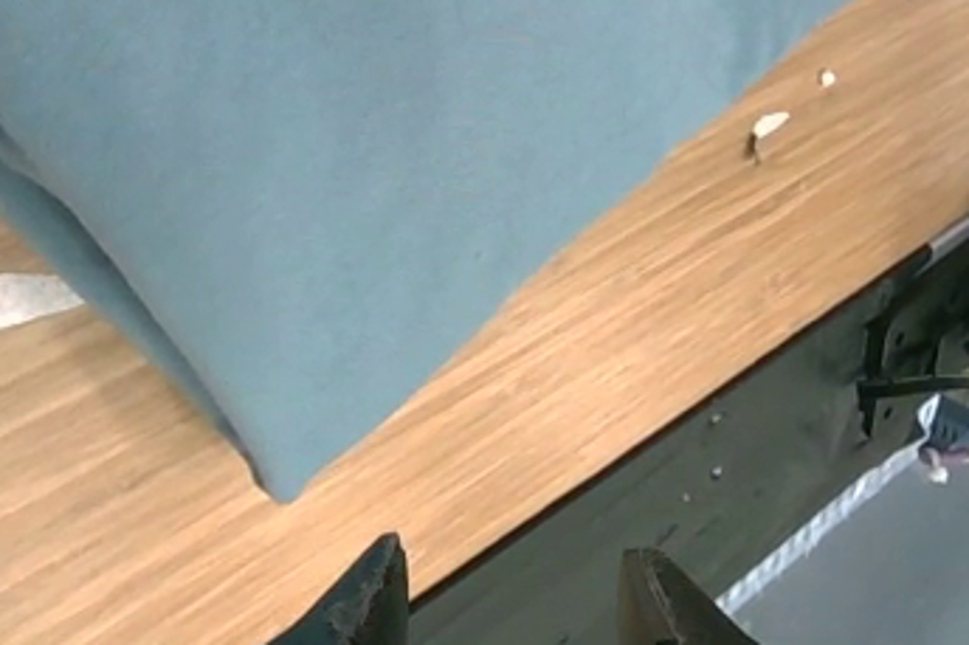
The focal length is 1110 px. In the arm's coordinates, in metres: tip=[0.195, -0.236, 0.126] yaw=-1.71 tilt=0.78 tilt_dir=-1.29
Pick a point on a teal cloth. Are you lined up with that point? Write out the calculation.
Teal cloth: at (299, 32)
Spot straight below the gripper: (222, 336)
Gap right in the image ≈ 0.021 m
Gap up in the image ≈ 0.050 m
Image right, in the arm's axes = (cos(yaw), sin(yaw)) = (cos(-1.71), sin(-1.71)) = (-0.139, -0.990)
Image up, in the arm's axes = (-sin(yaw), cos(yaw)) = (0.990, -0.139)
Move = gap right × image right + gap up × image up = 0.021 × (-0.139, -0.990) + 0.050 × (0.990, -0.139) = (0.047, -0.028) m
Goal = tip + move = (0.195, -0.236) + (0.047, -0.028) = (0.242, -0.264) m
Length of the move = √(0.047² + (-0.028)²) = 0.055 m
Lined up (within 0.02 m)? 0.055 ≥ 0.02, so no
